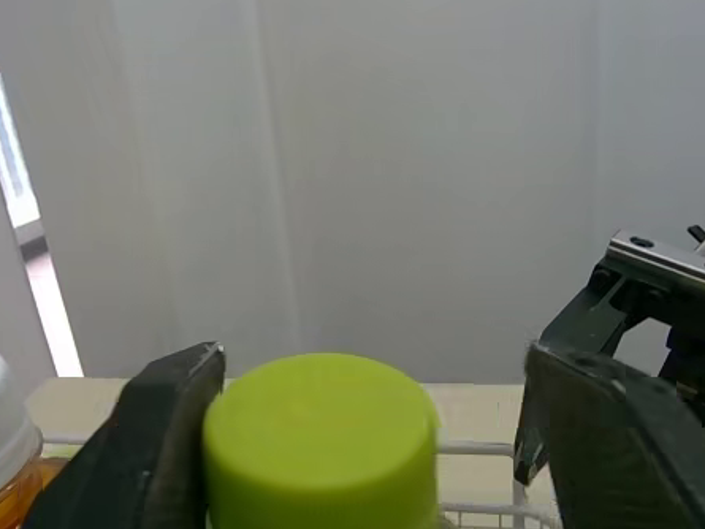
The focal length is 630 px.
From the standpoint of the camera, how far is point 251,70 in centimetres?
83.0

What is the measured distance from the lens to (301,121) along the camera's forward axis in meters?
0.844

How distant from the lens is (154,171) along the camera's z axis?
81.4 cm

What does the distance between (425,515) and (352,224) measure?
0.798m

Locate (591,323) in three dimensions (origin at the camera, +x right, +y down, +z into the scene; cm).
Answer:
(5.7, 1.4, 15.1)

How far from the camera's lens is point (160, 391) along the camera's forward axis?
0.078 meters

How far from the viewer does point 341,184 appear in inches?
33.86

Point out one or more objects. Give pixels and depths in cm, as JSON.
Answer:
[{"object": "lime cap", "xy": [322, 428], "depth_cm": 7.8}]

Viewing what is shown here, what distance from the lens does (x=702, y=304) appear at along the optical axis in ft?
0.522

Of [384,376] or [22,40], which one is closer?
[384,376]

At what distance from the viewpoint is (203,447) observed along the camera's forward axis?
0.260 ft

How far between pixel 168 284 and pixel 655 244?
0.750 metres

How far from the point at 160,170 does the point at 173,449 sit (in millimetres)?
794

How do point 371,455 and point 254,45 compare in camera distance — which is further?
point 254,45

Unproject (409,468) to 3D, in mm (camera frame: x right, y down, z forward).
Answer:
(7, 25, 76)

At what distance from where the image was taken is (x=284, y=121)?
846 mm

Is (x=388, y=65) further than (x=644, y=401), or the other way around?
(x=388, y=65)
